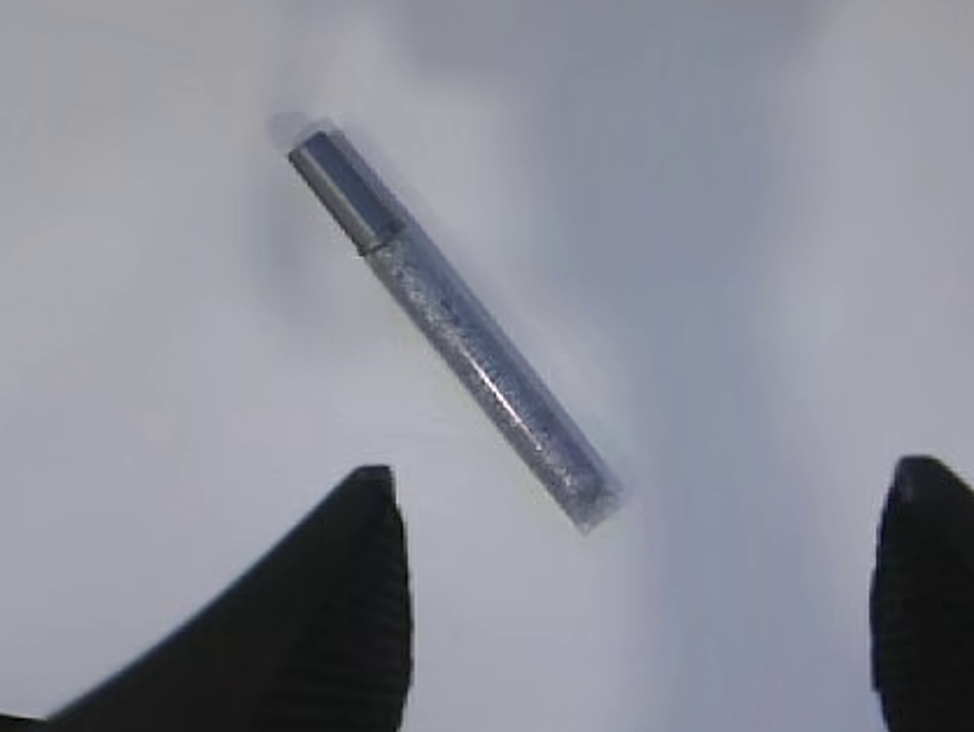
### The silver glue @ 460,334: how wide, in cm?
1.6

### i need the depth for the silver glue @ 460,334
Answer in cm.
30.2

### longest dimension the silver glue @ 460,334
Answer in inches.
5.1

